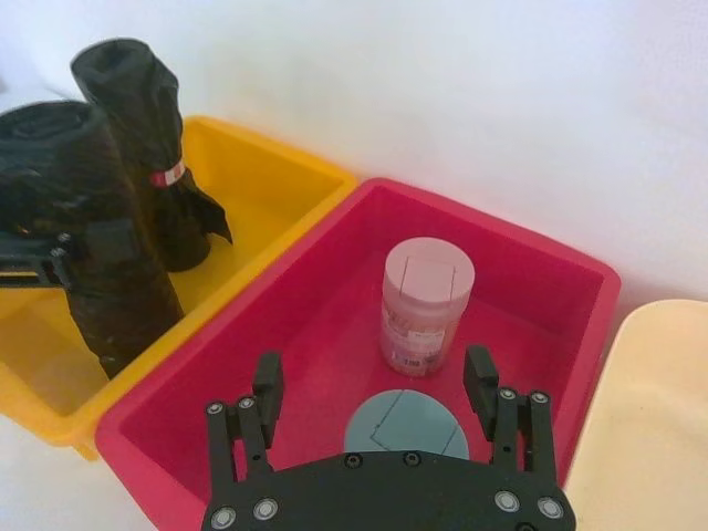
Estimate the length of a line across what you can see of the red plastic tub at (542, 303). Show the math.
Real size: about 24.3 cm
Opposite edges: (151, 372), (611, 309)
Size in pixels = sqrt((611 - 151)^2 + (372 - 309)^2) = 464 px
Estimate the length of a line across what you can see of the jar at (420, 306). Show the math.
Real size: about 4.5 cm
Opposite edges: (383, 302), (463, 312)
Size in pixels = sqrt((463 - 383)^2 + (312 - 302)^2) = 81 px
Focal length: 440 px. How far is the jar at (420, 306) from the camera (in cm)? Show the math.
Distance from the camera = focal length * real size / size in pixels = 440 * 4.5 / 81 = 24.4 cm
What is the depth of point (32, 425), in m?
0.187
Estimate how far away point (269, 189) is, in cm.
37.3
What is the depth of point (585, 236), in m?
0.270
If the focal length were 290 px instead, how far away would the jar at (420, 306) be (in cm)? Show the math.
Distance from the camera = focal length * real size / size in pixels = 290 * 4.5 / 81 = 16.1 cm
